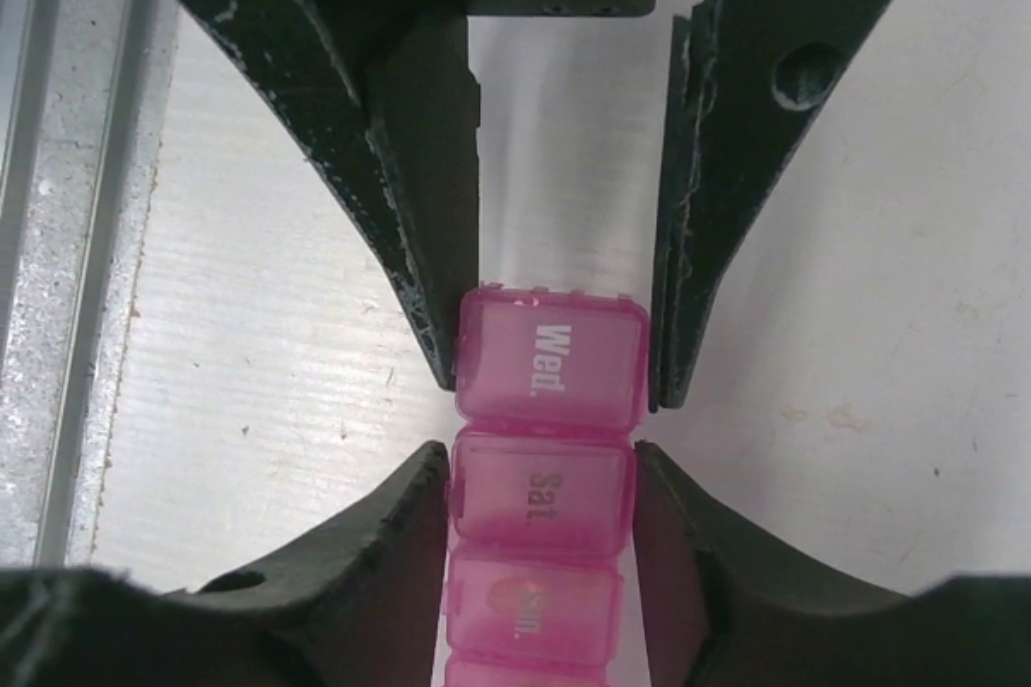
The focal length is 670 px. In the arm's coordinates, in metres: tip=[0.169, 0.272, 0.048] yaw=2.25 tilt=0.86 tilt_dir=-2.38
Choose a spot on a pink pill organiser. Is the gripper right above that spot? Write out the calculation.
Pink pill organiser: at (515, 609)
Going straight down, the gripper lands at: (543, 457)
Error right in the picture ≈ -0.006 m
Error up in the picture ≈ -0.033 m
Picture right, in the arm's axes = (cos(yaw), sin(yaw)) = (cos(2.25), sin(2.25)) = (-0.628, 0.778)
Picture up, in the arm's axes = (-sin(yaw), cos(yaw)) = (-0.778, -0.628)
Move = error right × picture right + error up × picture up = -0.006 × (-0.628, 0.778) + (-0.033) × (-0.778, -0.628) = (0.029, 0.016) m
New position = tip + move = (0.169, 0.272) + (0.029, 0.016) = (0.198, 0.288) m
Length of the move = √(0.029² + 0.016²) = 0.033 m
Lined up (within 0.02 m)? 0.033 ≥ 0.02, so no
